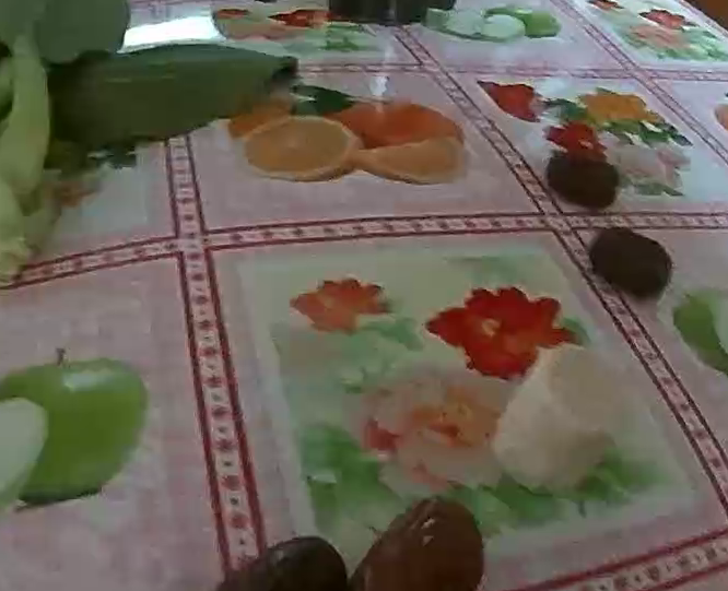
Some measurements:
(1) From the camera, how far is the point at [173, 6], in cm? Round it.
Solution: It's about 36 cm away.
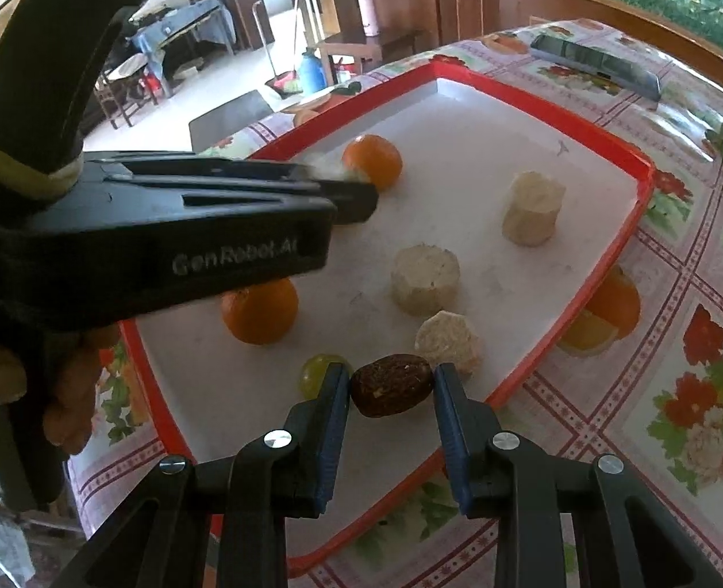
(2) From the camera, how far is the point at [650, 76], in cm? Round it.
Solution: It's about 25 cm away.
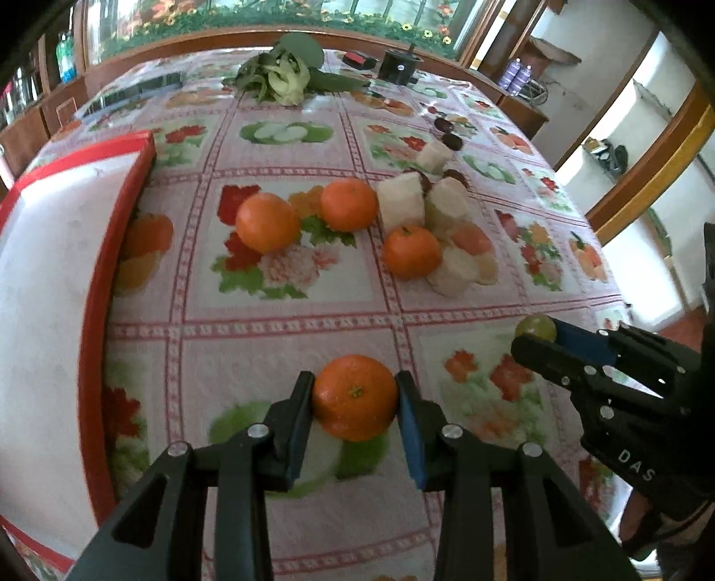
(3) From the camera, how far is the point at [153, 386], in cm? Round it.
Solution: It's about 10 cm away.
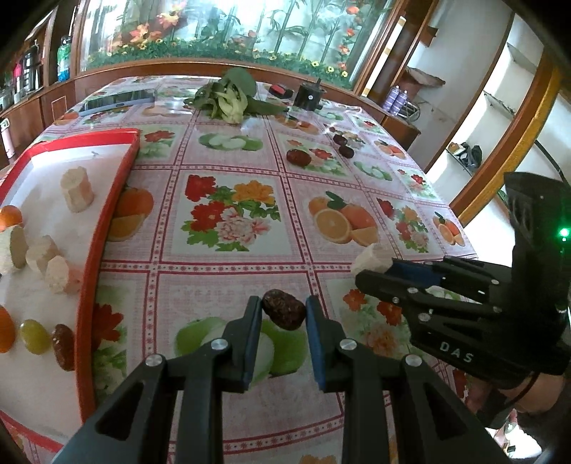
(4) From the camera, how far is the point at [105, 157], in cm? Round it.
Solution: It's about 18 cm away.
